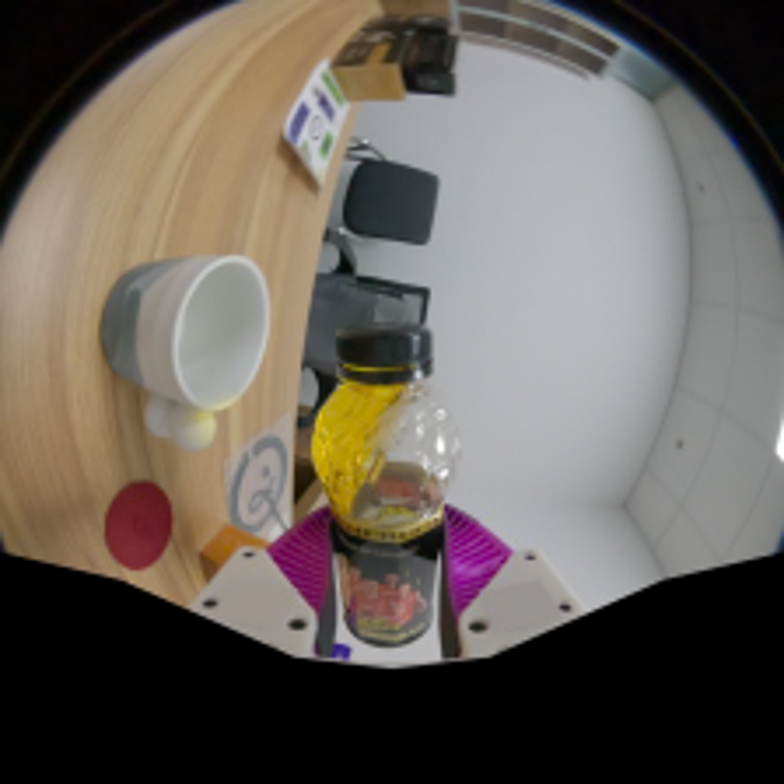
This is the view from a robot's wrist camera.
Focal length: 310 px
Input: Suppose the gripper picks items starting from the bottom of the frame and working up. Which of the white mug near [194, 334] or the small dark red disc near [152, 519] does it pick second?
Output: the white mug
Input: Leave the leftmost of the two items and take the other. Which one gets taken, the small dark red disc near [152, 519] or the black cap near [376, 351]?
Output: the black cap
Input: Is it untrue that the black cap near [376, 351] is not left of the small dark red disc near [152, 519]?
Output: no
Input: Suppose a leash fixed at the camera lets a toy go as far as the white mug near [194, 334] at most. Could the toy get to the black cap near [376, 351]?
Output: yes
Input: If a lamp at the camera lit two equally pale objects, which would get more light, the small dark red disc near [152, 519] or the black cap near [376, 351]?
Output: the black cap
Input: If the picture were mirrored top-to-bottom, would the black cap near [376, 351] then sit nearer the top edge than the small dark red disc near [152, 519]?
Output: no
